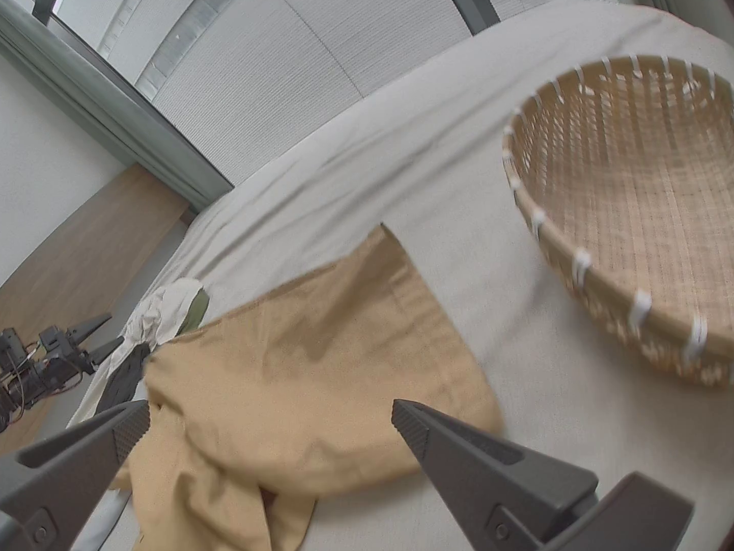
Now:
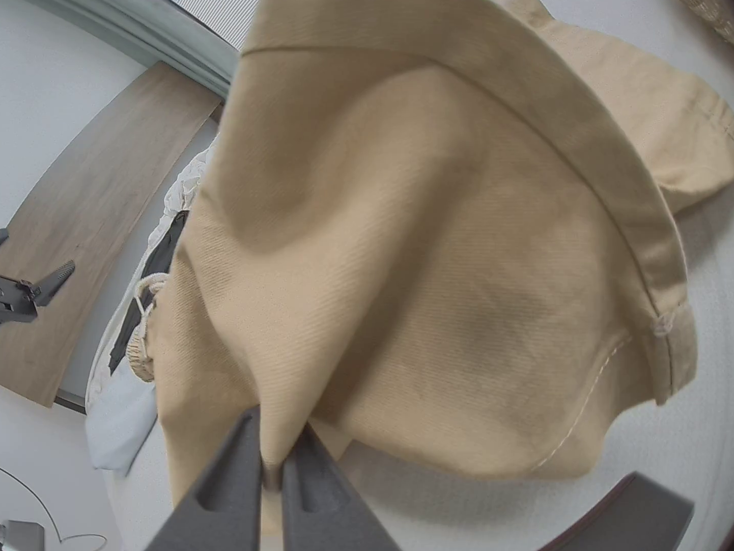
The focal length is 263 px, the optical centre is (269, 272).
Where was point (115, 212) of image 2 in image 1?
[82, 310]
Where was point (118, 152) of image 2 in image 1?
[90, 252]
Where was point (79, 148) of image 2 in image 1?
[54, 245]
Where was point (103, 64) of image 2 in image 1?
[85, 158]
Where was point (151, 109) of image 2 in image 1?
[124, 211]
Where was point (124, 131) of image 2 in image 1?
[97, 232]
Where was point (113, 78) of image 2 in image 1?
[93, 174]
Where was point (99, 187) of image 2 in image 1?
[69, 285]
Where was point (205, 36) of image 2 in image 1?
[178, 148]
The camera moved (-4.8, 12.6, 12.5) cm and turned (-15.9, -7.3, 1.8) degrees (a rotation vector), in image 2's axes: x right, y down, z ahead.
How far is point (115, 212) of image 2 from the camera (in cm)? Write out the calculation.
Same point in image 1: (82, 310)
Lens distortion: too large to triangulate
Depth ≈ 85.1 cm
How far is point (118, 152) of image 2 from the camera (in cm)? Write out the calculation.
Same point in image 1: (90, 252)
Lens distortion: too large to triangulate
Depth ≈ 88.7 cm
